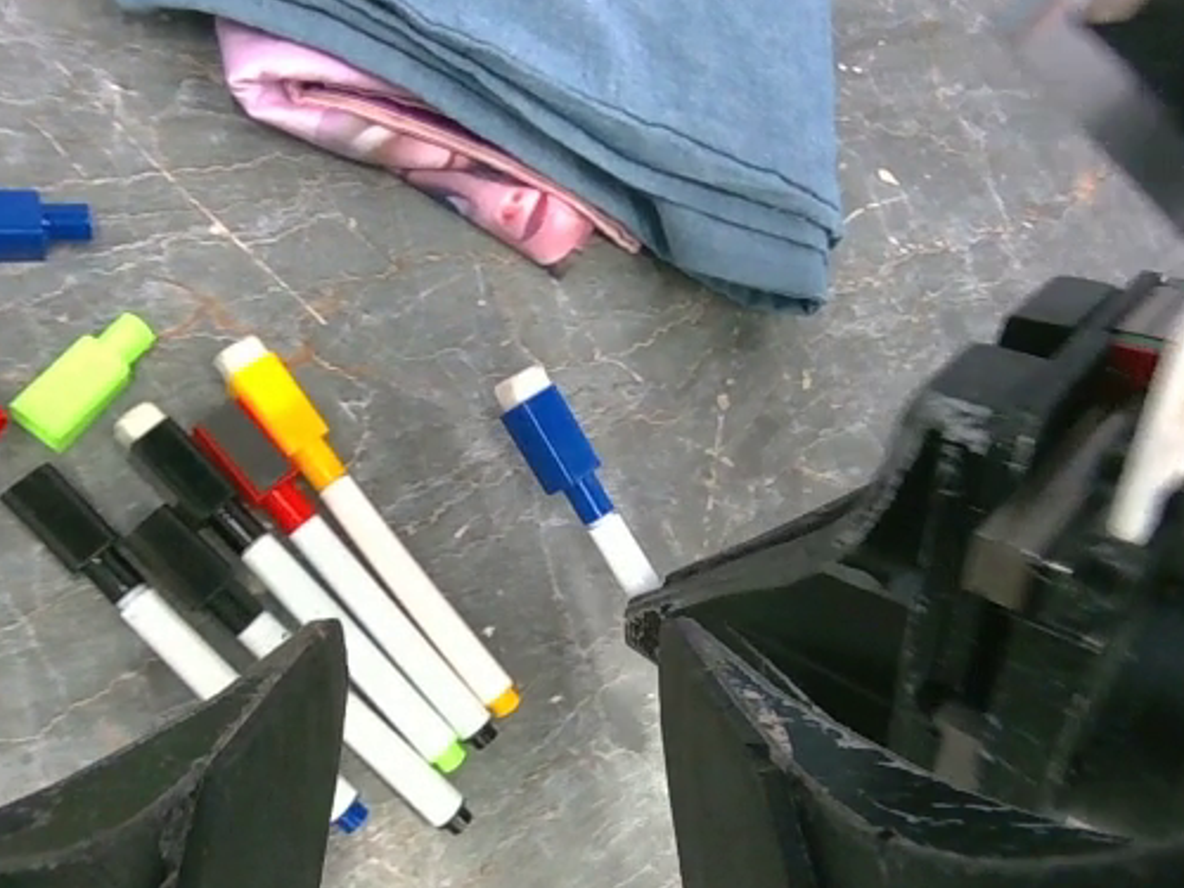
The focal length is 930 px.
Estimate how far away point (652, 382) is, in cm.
28.2
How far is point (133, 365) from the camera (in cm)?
21.9
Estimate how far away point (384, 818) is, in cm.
22.2
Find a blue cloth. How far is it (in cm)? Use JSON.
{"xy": [666, 84], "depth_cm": 26.2}
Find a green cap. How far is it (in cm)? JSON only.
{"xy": [129, 335], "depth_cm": 21.3}
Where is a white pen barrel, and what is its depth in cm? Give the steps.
Pixel: (313, 536)
Edges: (303, 526), (479, 731)
Apparent size = √((479 - 303)² + (731 - 526)²) = 270 px
Real size ≈ 6.6 cm
Depth = focal length × real size / apparent size = 930 × 6.6 / 270 = 22.7 cm
